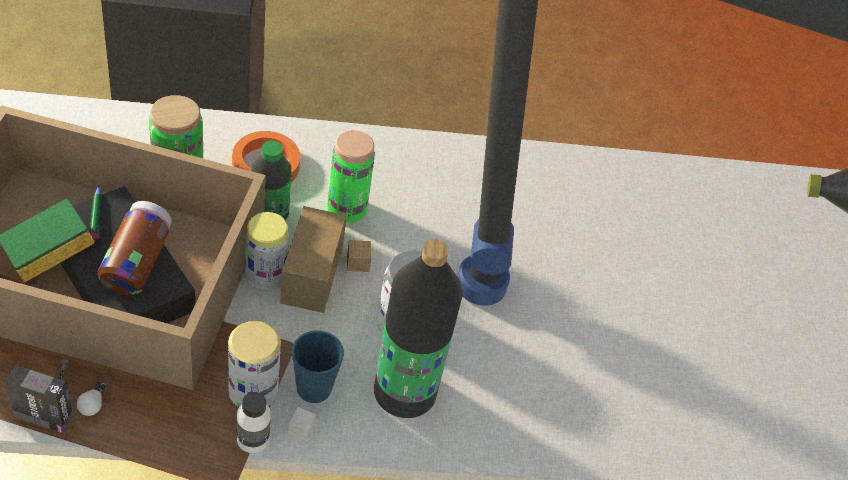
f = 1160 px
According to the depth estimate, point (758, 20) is 3.8 meters from the camera.
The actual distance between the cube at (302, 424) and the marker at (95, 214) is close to 0.4 meters.
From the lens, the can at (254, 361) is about 1.5 meters away.
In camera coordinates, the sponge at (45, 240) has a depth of 1.6 meters.
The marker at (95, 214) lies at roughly 1.6 meters from the camera.
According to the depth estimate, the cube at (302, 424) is 1.5 meters from the camera.
